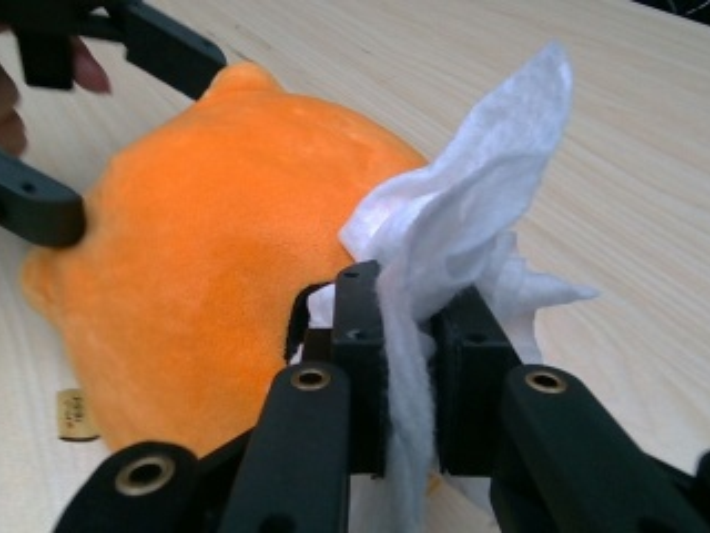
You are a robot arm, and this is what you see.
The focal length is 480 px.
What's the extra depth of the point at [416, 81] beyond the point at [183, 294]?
by 23.9 cm
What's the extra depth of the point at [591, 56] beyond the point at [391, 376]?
by 29.6 cm
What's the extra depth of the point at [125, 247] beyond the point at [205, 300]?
by 3.1 cm
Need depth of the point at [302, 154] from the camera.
The depth is 12.7 cm.
